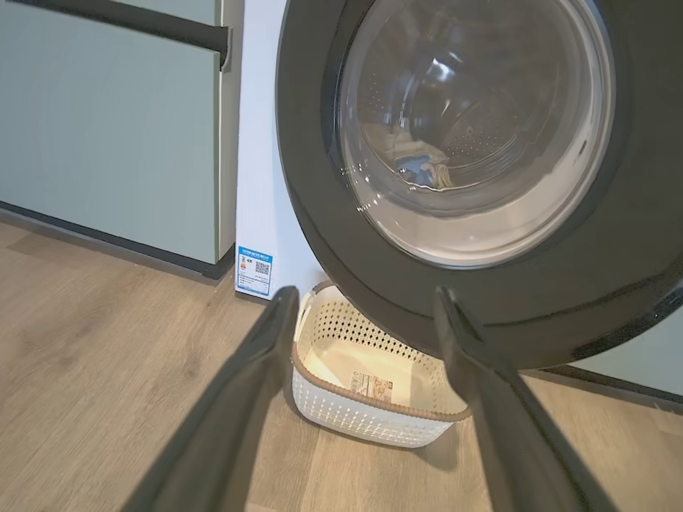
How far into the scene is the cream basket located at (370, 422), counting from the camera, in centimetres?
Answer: 51.4 cm
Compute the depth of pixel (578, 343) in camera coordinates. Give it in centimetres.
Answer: 26.5 cm
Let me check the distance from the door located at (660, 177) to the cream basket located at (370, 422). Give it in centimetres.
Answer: 45.6 cm
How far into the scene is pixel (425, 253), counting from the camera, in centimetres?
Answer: 41.0 cm
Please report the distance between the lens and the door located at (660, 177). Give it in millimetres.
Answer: 214 mm
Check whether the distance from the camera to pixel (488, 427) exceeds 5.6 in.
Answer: nope
